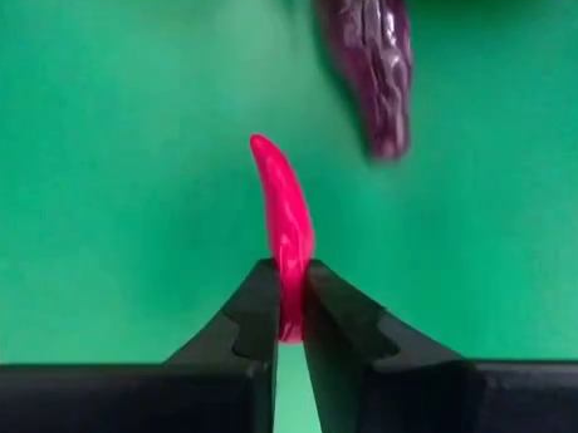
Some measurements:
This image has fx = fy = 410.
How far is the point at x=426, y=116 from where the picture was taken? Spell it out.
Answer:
thirteen centimetres
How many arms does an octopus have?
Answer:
An octopus has eight arms.
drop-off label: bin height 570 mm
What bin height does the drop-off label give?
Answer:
The label gives a bin height of 570 mm.
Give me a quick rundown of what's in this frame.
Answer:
A dark two-jaw gripper reaches in from the bottom edge, with a bright pinkish-red chili-shaped item between its tips. A glossy dark purple, elongated item sits near the top, partly out of frame. The background is plain green.
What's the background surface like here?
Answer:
It's a plain, bright green surface.
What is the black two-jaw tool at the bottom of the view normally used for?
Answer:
Grasping and holding objects
